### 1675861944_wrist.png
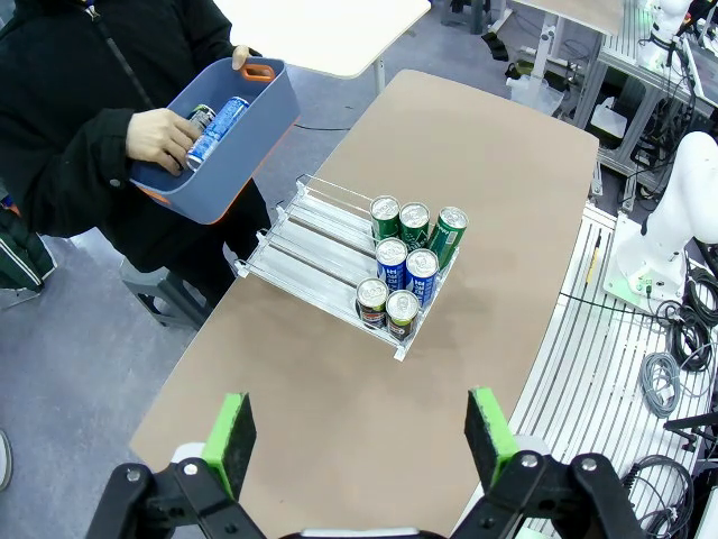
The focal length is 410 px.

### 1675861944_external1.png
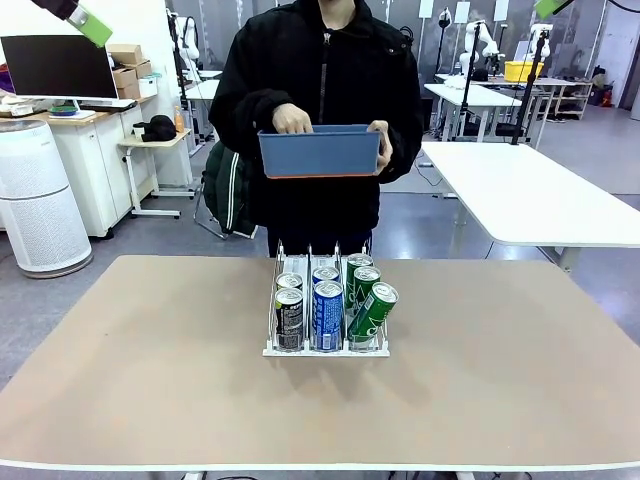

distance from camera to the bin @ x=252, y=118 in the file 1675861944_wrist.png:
58.2 cm
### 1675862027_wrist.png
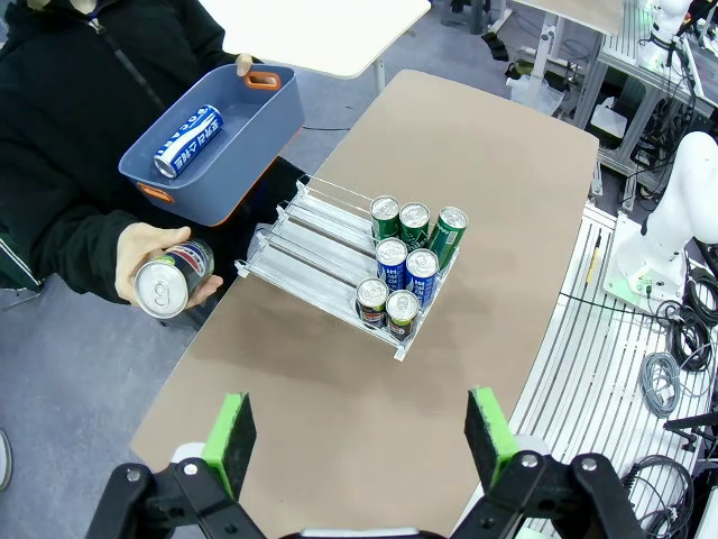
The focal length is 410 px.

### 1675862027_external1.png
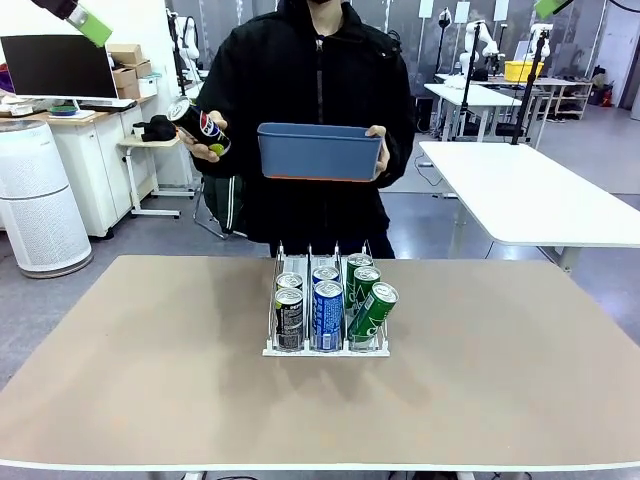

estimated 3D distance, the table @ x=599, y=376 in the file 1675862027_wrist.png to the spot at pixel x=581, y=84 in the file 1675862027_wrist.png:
234.4 cm
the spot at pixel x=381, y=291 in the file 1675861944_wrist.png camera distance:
63.5 cm
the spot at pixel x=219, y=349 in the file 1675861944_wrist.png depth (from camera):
74.3 cm
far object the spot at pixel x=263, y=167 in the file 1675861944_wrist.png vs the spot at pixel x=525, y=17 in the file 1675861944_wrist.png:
The spot at pixel x=525, y=17 in the file 1675861944_wrist.png
